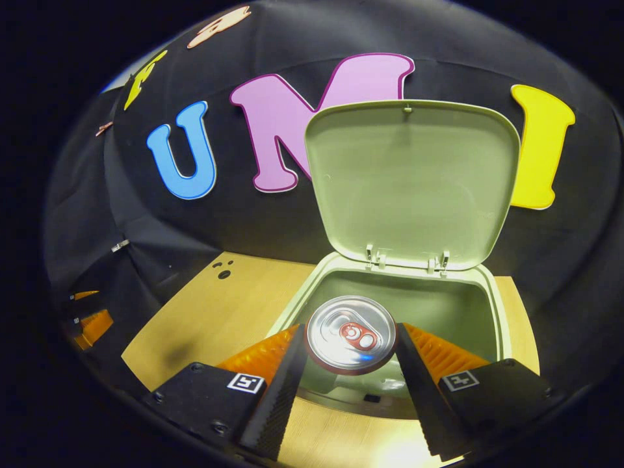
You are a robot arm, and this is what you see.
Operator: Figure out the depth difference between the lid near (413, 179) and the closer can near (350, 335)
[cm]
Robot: 4.3 cm
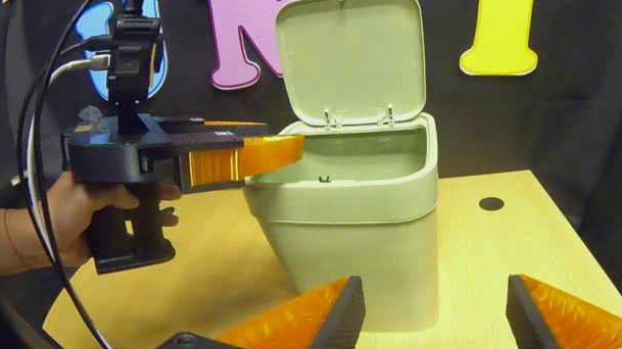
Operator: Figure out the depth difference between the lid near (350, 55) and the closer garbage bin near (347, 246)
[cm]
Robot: 7.2 cm
